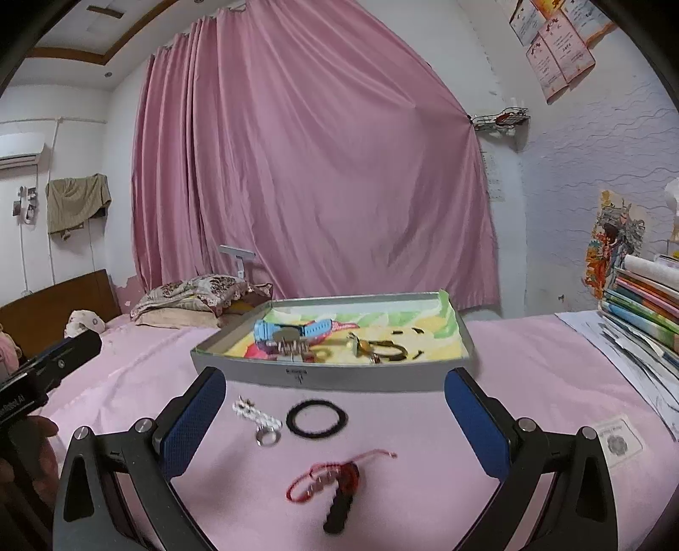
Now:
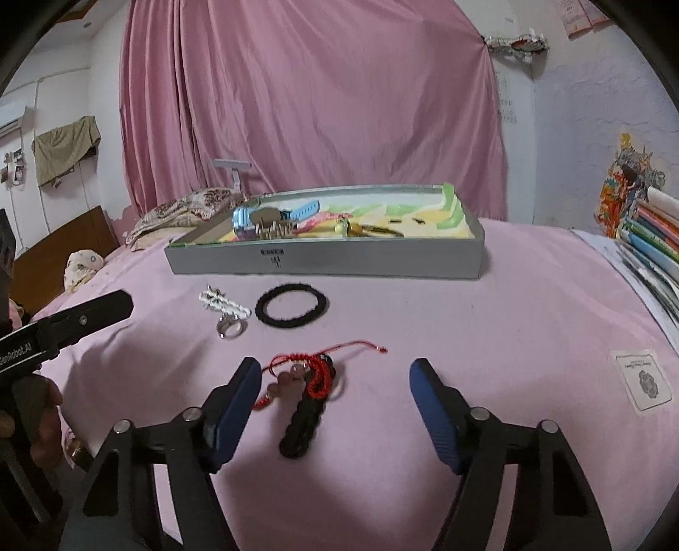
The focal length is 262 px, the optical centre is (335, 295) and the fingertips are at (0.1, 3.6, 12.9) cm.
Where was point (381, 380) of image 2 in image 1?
[394, 478]
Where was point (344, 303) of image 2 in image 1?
[360, 418]
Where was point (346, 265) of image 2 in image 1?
[360, 384]
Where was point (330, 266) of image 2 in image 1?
[345, 384]
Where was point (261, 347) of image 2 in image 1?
[297, 455]
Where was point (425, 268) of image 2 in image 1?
[425, 385]
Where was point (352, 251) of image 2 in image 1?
[364, 374]
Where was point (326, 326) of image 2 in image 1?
[348, 438]
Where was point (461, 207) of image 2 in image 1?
[455, 317]
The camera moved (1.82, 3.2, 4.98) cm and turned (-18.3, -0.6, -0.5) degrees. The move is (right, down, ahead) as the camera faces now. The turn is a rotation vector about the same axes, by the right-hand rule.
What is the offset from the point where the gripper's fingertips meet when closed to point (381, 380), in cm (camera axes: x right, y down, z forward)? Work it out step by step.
In image 1: (394, 478)
Lens distortion: too large to triangulate
Depth: about 13.1 cm
Right of the camera: about 2.4 cm
Down from the camera: about 4.5 cm
From the fingertips = (right, down, depth) - fingertips = (2.4, 4.5, 13.1) - (0.1, 3.6, 12.9) = (2.3, 0.9, 0.2) cm
Is that point where the fingertips would close? maybe
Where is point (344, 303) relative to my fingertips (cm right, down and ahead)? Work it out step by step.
In image 1: (360, 418)
Lens distortion: too large to triangulate
Depth: about 19.5 cm
Right of the camera = (x - centre x) * depth / focal length = (344 - 335) * 19.5 / 262 = 0.7 cm
Down from the camera = (y - centre y) * depth / focal length = (303 - 295) * 19.5 / 262 = 0.6 cm
From the fingertips = (right, down, depth) - fingertips = (0.7, 0.6, 19.5) - (0.1, 3.6, 12.9) = (0.6, -3.0, 6.6) cm
Is that point where the fingertips would close? no
